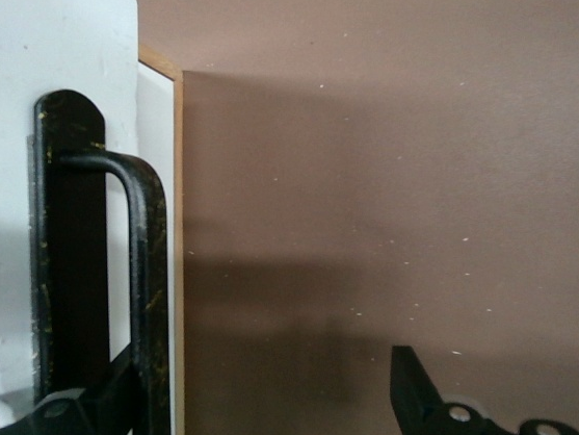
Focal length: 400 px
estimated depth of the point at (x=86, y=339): 152 mm.
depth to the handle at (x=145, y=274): 129 mm.
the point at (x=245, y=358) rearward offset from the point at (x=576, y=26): 62 mm.
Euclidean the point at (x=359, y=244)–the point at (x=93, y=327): 164 mm.
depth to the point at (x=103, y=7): 174 mm.
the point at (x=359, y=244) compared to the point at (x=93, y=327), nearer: The point at (x=93, y=327).
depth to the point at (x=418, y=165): 252 mm.
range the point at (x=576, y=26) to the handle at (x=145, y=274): 265 mm.
